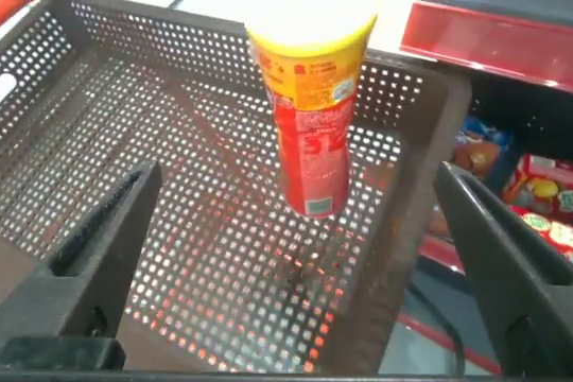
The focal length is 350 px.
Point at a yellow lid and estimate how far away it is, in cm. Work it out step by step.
Location: (300, 28)
Edge pixels: (246, 28), (371, 28)
Size in the image = 371 − 246 = 125 px
Physical size ≈ 5.5 cm
Depth = focal length × physical size ÷ size in the image = 350 × 5.5 ÷ 125 = 15.4 cm
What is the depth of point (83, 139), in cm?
42.4
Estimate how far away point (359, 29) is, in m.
0.147
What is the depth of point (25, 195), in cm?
40.6
